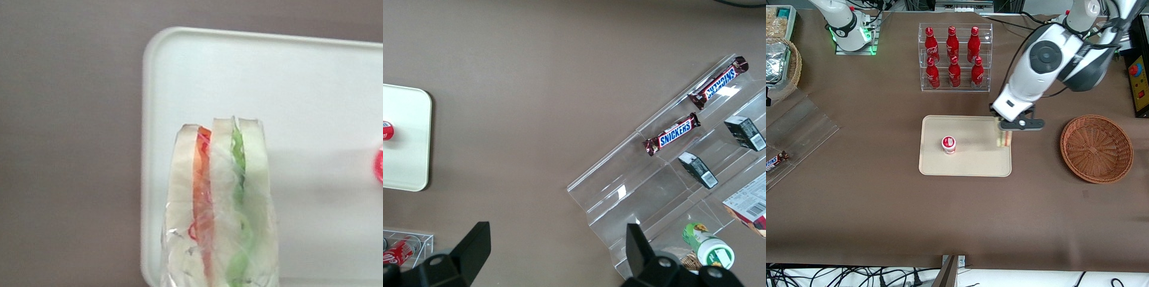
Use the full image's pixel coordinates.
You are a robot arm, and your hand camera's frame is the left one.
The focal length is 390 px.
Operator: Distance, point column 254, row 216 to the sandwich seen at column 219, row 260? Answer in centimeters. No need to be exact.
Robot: 3 cm.
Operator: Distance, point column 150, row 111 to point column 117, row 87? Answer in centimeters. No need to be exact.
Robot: 4 cm.
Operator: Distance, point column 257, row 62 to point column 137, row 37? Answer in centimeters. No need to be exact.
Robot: 11 cm.
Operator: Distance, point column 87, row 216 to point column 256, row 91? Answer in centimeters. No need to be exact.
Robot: 21 cm.
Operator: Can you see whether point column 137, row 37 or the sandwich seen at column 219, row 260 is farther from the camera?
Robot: Point column 137, row 37.
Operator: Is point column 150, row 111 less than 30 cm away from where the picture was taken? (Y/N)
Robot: N.
